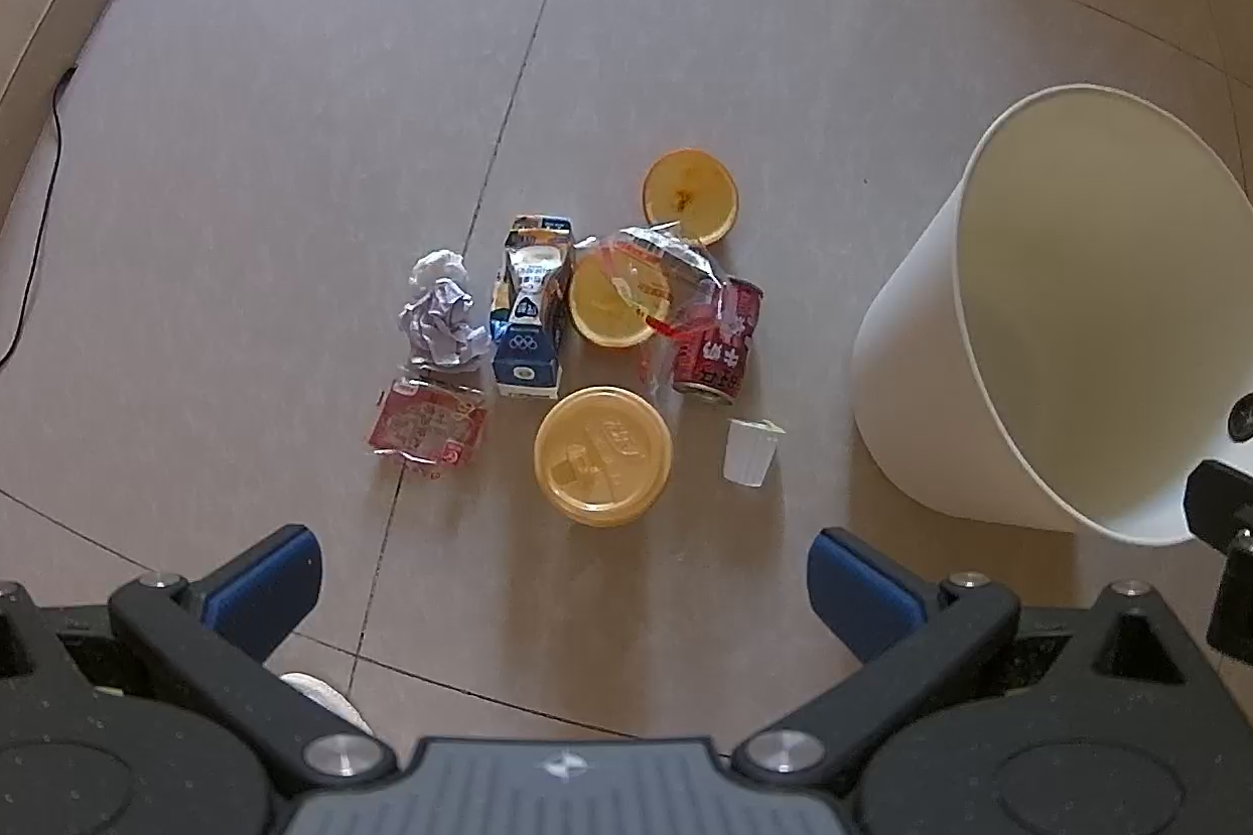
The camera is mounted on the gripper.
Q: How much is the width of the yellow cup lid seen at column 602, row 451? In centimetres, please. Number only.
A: 8.2
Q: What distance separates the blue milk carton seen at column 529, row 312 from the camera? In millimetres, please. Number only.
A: 496
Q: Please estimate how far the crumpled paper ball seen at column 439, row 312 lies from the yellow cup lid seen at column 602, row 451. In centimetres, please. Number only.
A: 19.6
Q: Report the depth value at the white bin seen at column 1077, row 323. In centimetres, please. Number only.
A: 48.2
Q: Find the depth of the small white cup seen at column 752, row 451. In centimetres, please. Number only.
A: 53.3
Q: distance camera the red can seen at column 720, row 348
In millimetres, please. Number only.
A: 519
